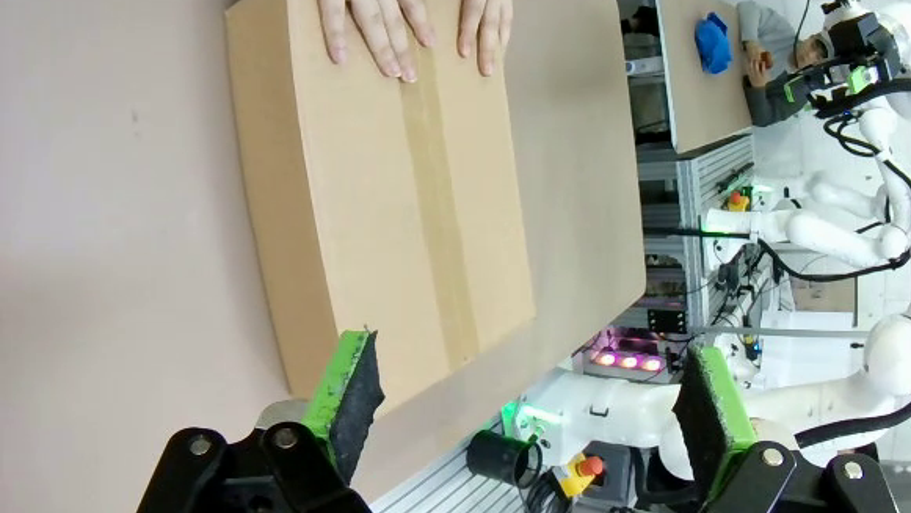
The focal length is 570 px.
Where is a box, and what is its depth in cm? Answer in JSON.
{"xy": [381, 185], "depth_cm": 44.8}
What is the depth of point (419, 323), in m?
0.477
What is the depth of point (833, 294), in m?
2.447
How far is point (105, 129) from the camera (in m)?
0.355
